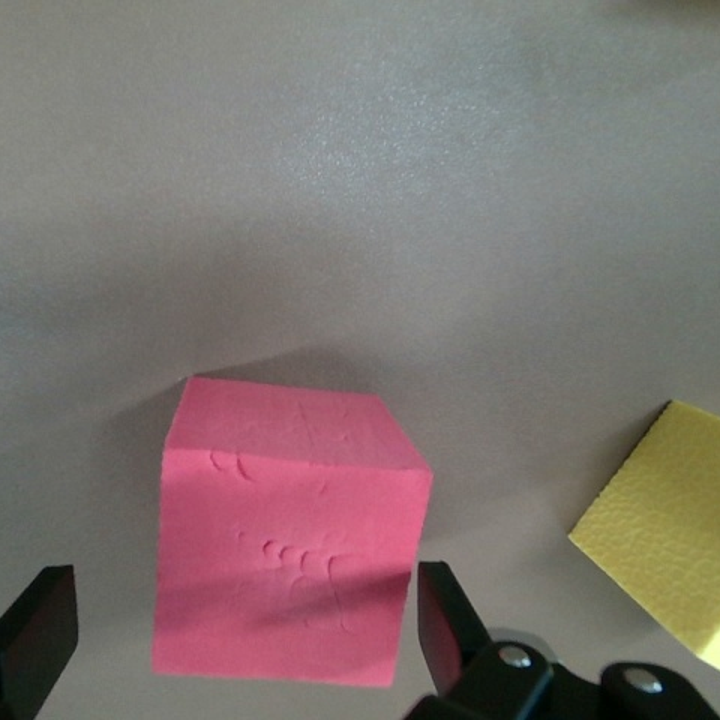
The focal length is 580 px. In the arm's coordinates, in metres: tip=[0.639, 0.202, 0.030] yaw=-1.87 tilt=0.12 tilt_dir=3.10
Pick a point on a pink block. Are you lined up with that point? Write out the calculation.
Pink block: at (297, 488)
Going straight down, the gripper lands at: (247, 573)
Error right in the picture ~ 0.013 m
Error up in the picture ~ 0.036 m
Picture right, in the arm's axes = (cos(yaw), sin(yaw)) = (cos(-1.87), sin(-1.87)) = (-0.295, -0.956)
Picture up, in the arm's axes = (-sin(yaw), cos(yaw)) = (0.956, -0.295)
Move = error right * picture right + error up * picture up = 0.013 * (-0.295, -0.956) + 0.036 * (0.956, -0.295) = (0.031, -0.023) m
New position = tip + move = (0.639, 0.202) + (0.031, -0.023) = (0.670, 0.179) m
Distance to move = sqrt(0.031**2 + (-0.023)**2) = 0.039 m
Lined up (within 0.02 m)? 0.039 >= 0.02, so no
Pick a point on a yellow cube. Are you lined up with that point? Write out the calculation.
Yellow cube: at (674, 525)
Going straight down, the gripper lands at: (247, 573)
Error right in the picture ~ 0.129 m
Error up in the picture ~ 0.005 m
Picture right, in the arm's axes = (cos(yaw), sin(yaw)) = (cos(-1.87), sin(-1.87)) = (-0.295, -0.956)
Picture up, in the arm's axes = (-sin(yaw), cos(yaw)) = (0.956, -0.295)
Move = error right * picture right + error up * picture up = 0.129 * (-0.295, -0.956) + 0.005 * (0.956, -0.295) = (-0.033, -0.125) m
New position = tip + move = (0.639, 0.202) + (-0.033, -0.125) = (0.606, 0.077) m
Distance to move = sqrt((-0.033)**2 + (-0.125)**2) = 0.129 m
Lined up (within 0.02 m)? 0.129 >= 0.02, so no
